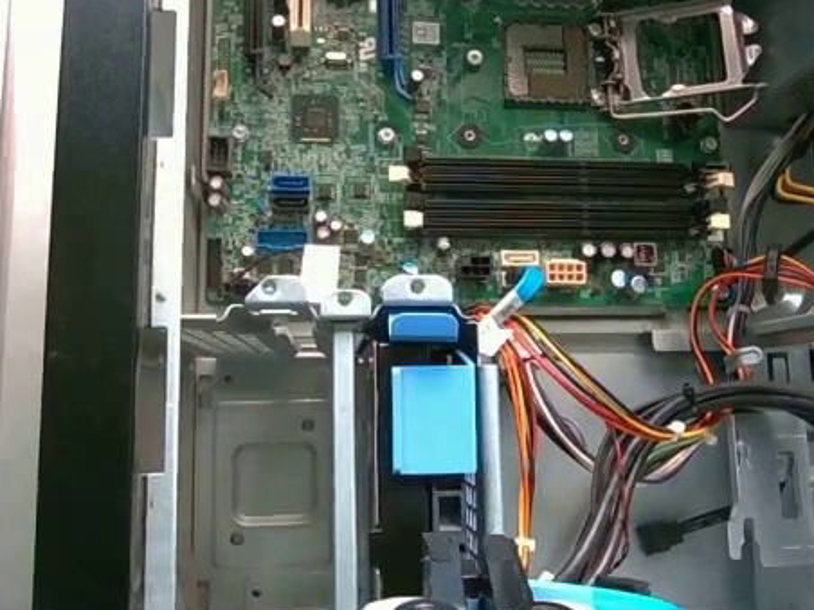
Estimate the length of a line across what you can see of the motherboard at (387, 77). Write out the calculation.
Actual span: about 22.4 cm
Opposite edges: (211, 75), (684, 81)
Span in the image = sqrt((684 - 211)^2 + (81 - 75)^2) = 473 px
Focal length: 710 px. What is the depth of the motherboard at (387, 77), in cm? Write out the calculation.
Depth = focal length * actual span / span in the image = 710 * 22.4 / 473 = 33.6 cm
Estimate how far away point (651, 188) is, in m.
0.33
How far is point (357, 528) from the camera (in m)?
0.17
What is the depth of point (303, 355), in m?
0.31
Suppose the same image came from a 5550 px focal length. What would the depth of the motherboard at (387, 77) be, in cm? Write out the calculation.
Depth = focal length * actual span / span in the image = 5550 * 22.4 / 473 = 262.8 cm
